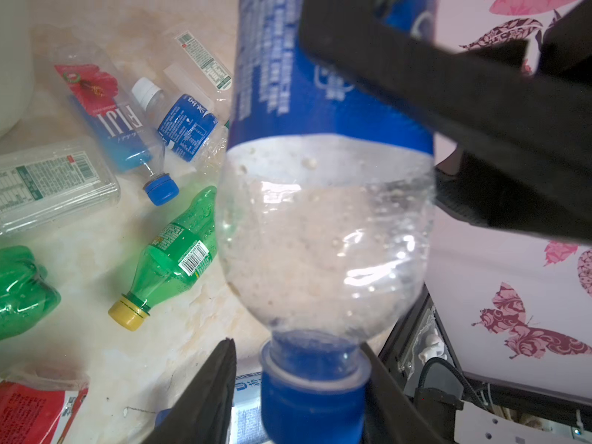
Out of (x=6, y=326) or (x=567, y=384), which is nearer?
(x=6, y=326)

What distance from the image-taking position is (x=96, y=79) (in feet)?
0.75

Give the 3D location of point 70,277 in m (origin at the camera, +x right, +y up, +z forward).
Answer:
(-0.216, -0.050, 0.234)

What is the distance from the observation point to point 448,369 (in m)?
0.46

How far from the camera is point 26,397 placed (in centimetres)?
16.8

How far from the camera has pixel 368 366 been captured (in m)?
0.08

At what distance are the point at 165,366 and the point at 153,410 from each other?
0.123ft

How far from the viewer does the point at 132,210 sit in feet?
0.90

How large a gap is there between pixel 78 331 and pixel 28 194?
4.94 inches

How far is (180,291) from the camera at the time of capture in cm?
25.5

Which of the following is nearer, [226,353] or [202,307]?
[226,353]

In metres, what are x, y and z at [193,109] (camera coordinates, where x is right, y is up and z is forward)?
(-0.118, 0.121, 0.277)

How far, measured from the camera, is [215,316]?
12.35 inches

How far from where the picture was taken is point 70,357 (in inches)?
8.86

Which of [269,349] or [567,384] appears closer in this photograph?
[269,349]

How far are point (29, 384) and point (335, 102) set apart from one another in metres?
0.26

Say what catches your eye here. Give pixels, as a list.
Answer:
- held bottle [322,238]

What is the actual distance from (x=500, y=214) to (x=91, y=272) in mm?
323
